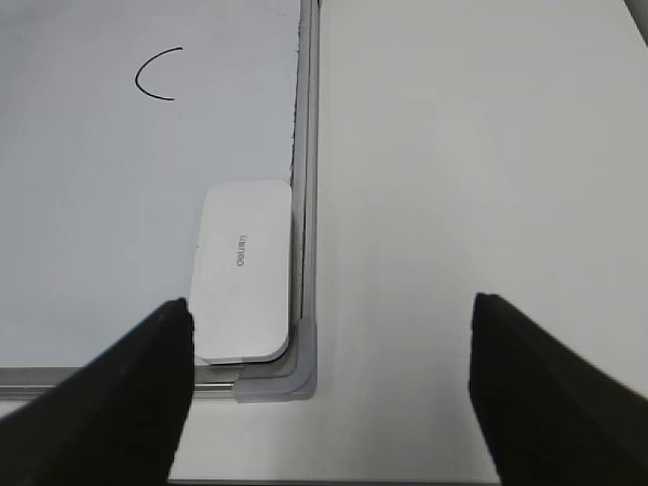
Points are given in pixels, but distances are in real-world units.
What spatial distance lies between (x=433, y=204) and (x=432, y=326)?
0.10 meters

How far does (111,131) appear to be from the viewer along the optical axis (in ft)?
1.41

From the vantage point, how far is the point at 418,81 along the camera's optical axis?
450 mm

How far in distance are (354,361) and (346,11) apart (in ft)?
1.16

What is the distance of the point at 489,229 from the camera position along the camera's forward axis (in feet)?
1.19

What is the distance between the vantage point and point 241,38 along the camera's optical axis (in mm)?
491

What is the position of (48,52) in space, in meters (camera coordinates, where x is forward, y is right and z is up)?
(0.492, -0.255, 0.176)

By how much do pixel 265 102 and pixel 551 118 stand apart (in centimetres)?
23.0

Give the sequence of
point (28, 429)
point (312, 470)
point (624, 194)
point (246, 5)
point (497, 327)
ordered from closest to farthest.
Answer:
point (28, 429) < point (497, 327) < point (312, 470) < point (624, 194) < point (246, 5)

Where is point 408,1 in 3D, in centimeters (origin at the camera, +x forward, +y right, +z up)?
(51.5, 8.4, 23.8)

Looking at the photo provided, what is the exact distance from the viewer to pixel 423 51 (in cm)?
47.2

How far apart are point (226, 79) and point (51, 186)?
0.542ft

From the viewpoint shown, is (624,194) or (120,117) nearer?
(624,194)

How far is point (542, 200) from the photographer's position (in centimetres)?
37.4

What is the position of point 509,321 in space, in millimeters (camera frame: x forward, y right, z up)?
(103, 36, -15)

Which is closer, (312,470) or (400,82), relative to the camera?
(312,470)

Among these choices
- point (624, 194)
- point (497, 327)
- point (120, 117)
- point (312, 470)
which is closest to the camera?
point (497, 327)

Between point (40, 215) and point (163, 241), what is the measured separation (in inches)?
3.80

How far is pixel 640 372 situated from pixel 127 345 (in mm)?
302

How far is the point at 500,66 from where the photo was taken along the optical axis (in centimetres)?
45.5

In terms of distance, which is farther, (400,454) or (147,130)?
(147,130)

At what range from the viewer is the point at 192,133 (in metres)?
0.42

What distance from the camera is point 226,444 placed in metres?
0.29
